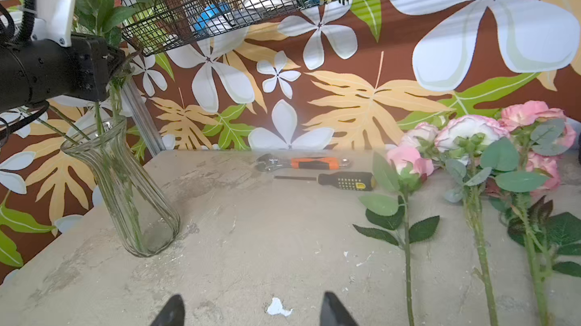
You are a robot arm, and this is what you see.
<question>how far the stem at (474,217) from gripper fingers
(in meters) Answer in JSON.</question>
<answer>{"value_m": 0.335}</answer>
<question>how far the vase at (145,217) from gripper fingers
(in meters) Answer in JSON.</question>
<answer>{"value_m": 0.405}</answer>
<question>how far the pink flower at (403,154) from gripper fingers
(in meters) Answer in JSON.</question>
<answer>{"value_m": 0.387}</answer>
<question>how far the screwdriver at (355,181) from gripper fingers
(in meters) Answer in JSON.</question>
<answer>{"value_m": 0.383}</answer>
